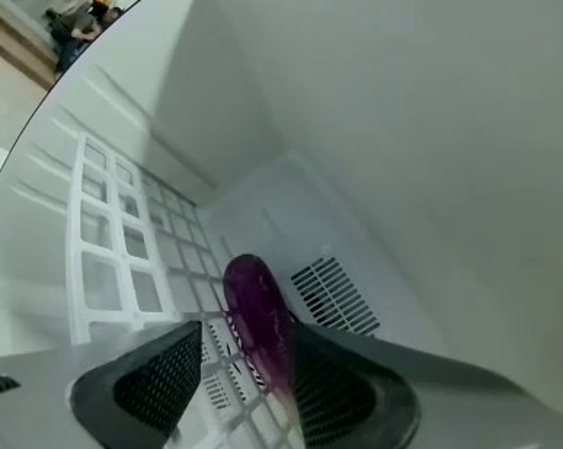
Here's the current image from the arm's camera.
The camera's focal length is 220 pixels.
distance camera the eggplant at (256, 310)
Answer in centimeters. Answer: 16.6
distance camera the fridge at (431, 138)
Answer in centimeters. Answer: 8.0
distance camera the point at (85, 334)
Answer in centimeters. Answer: 5.9
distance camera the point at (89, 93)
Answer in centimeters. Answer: 10.7
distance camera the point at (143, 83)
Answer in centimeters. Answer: 12.4
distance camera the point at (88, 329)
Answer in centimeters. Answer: 6.2
